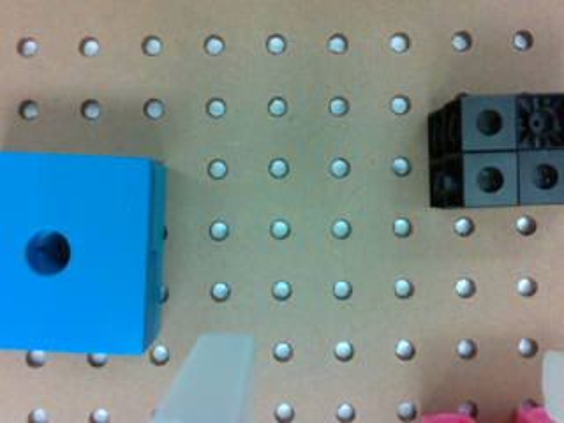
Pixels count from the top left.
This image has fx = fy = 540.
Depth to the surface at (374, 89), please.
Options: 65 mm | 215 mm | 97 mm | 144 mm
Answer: 215 mm
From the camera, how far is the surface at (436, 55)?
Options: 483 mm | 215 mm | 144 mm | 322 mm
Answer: 215 mm
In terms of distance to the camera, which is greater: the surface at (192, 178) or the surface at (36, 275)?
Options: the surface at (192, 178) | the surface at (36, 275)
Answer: the surface at (192, 178)
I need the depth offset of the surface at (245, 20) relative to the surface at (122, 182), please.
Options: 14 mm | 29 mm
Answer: 29 mm
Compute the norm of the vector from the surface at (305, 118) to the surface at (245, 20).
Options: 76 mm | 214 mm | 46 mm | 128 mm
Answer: 46 mm
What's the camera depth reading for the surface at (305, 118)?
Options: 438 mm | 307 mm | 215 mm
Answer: 215 mm
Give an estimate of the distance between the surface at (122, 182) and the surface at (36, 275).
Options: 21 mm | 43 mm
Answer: 43 mm
